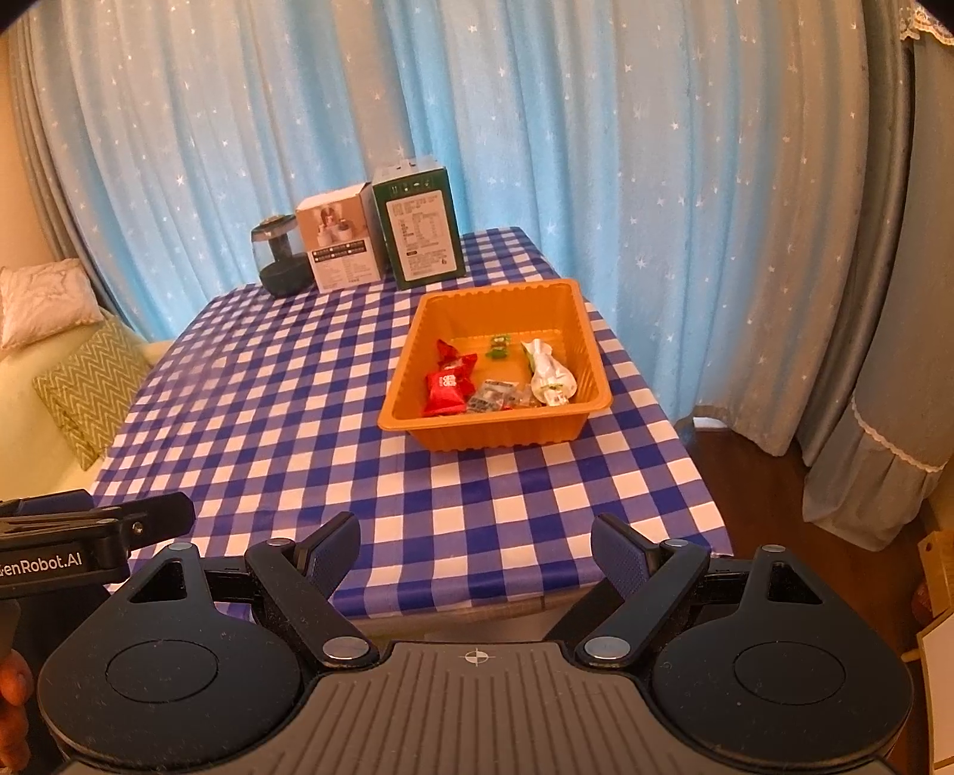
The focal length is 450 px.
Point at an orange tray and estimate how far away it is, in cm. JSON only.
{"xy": [445, 310], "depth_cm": 60.4}
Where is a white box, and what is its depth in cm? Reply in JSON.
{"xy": [340, 239], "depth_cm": 78.2}
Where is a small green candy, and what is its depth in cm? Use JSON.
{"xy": [496, 346], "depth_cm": 57.5}
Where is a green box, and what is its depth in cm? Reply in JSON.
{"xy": [421, 224], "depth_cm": 70.7}
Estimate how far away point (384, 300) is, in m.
0.761
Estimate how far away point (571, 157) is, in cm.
88.8
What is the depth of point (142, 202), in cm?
105.1
